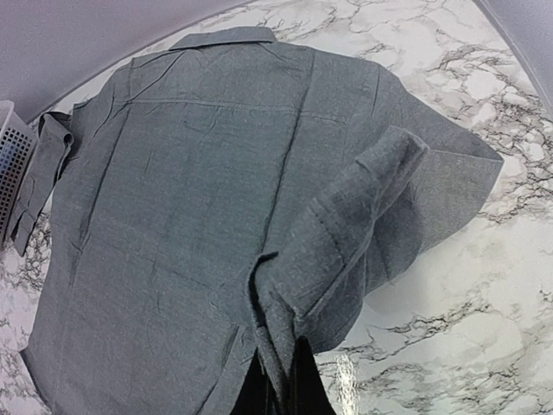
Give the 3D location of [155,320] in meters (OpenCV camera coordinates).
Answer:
(-0.129, 0.130, 0.303)

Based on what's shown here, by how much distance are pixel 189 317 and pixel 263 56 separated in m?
0.32

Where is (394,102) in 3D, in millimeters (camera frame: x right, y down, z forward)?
(134, -110, 287)

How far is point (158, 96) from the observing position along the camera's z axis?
0.39 metres

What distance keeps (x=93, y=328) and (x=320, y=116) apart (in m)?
0.39

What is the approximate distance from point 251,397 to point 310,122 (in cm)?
29.2

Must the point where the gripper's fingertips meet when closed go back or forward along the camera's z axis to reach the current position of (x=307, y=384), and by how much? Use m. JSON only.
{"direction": "back", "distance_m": 0.027}

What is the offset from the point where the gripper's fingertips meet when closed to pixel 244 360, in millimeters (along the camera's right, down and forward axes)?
(-25, 97, 165)

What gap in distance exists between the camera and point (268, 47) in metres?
0.34

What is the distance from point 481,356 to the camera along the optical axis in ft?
0.65

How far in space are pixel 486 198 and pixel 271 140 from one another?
233 millimetres

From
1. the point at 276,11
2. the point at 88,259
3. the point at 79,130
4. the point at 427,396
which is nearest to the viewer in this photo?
the point at 427,396

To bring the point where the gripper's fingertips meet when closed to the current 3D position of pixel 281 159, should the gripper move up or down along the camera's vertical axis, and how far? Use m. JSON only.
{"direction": "up", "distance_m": 0.099}

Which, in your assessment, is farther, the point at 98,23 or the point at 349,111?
the point at 98,23

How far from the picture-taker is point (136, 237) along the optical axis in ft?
1.12

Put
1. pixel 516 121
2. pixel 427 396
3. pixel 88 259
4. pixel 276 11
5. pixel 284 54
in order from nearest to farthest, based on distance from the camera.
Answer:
1. pixel 427 396
2. pixel 516 121
3. pixel 284 54
4. pixel 88 259
5. pixel 276 11

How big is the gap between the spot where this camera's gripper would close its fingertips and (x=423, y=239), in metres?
0.19

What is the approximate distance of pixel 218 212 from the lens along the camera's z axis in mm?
316

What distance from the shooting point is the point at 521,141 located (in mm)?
236

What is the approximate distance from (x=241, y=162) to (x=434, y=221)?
20.5 centimetres

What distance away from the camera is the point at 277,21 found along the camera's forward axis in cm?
38.0

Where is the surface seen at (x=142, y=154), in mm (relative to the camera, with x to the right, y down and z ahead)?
(-172, -69, 374)

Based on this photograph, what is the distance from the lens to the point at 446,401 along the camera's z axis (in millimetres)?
197

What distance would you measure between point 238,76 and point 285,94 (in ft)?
0.22

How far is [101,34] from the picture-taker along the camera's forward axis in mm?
428

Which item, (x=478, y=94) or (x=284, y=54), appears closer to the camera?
(x=478, y=94)
